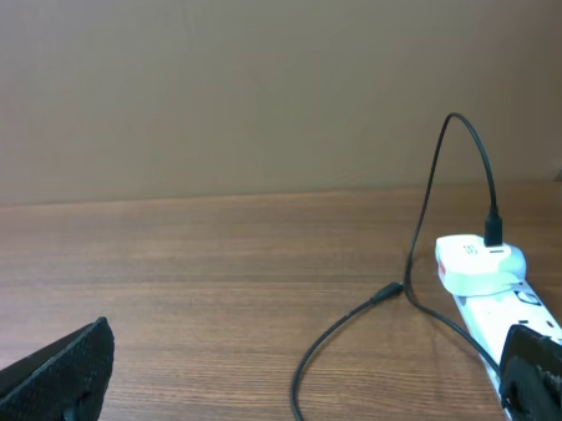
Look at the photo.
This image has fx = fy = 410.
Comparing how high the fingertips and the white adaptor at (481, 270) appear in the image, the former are lower.
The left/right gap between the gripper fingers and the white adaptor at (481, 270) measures 14 cm right.
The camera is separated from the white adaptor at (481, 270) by 33 cm.
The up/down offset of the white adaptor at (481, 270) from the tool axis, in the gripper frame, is 12 cm down.
